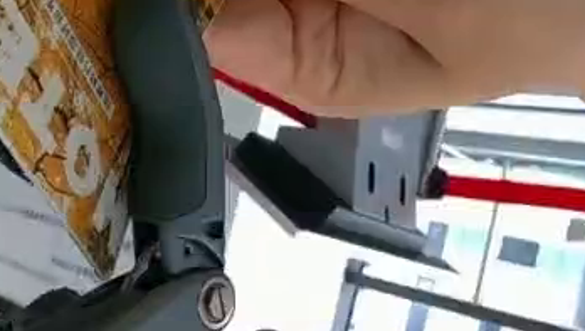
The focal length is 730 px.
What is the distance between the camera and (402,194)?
123.1cm

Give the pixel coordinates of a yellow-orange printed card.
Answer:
[39,9]

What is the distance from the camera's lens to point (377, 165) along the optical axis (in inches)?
45.85

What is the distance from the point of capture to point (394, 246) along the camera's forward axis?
1.178 metres

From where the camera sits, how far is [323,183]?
1.117 meters
